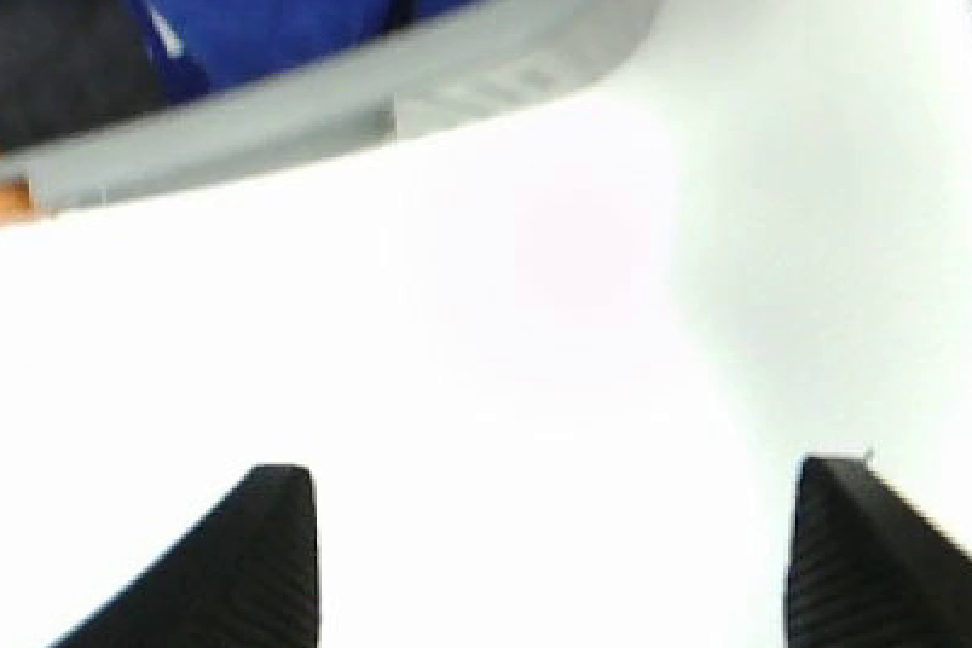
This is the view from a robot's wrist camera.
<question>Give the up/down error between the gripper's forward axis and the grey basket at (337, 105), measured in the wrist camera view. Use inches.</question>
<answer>0.8 up</answer>
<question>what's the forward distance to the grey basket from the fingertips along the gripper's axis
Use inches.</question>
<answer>3.7</answer>
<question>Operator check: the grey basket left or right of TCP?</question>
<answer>left</answer>
